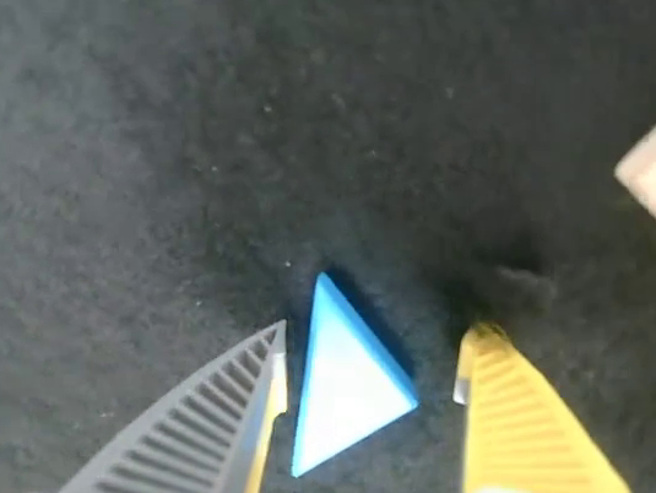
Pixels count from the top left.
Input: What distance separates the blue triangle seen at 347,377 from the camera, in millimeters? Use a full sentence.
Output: The blue triangle seen at 347,377 has a depth from the camera of 115 mm.
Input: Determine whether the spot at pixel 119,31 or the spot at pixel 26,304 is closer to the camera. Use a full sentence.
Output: Looking at the spot at pixel 119,31 and the spot at pixel 26,304, what sits nearer the lens is the spot at pixel 119,31.
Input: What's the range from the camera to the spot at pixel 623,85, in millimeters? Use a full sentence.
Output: The spot at pixel 623,85 is at a depth of 91 mm.
